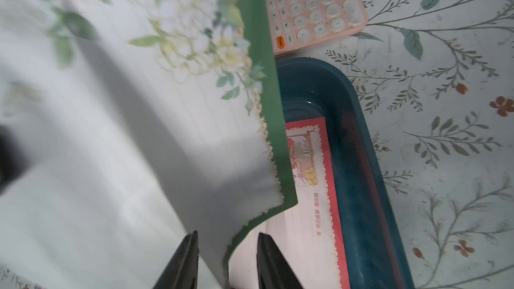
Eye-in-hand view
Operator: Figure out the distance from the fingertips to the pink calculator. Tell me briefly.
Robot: The pink calculator sits 26.8 centimeters from the gripper's fingertips.
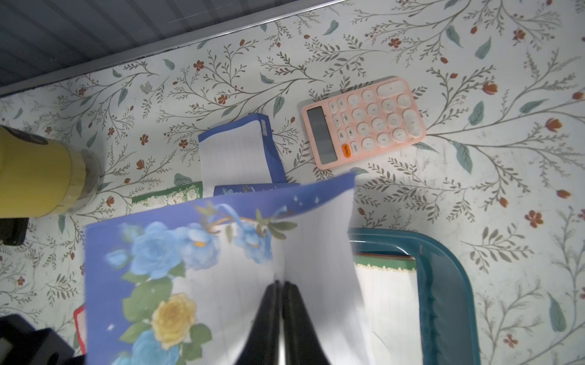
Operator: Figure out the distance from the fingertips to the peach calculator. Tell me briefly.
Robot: The peach calculator sits 22.8 centimeters from the gripper's fingertips.
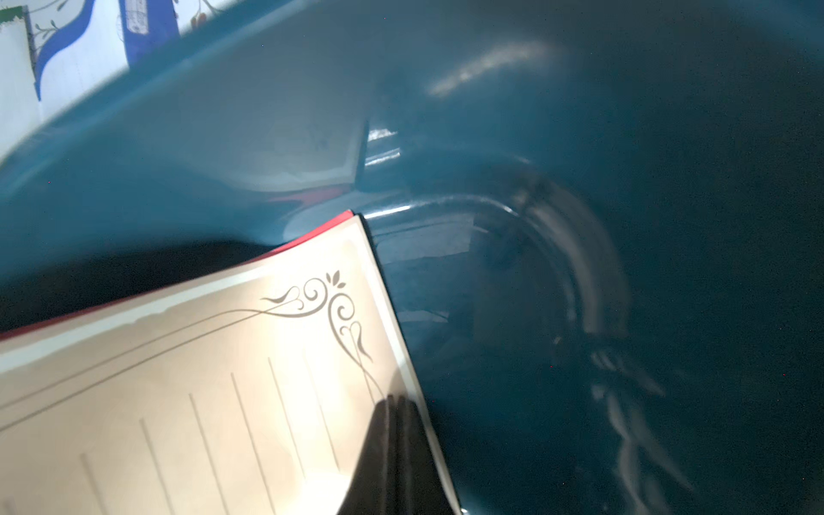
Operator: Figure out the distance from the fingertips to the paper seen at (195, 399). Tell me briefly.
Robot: The paper sits 6.0 centimeters from the gripper's fingertips.
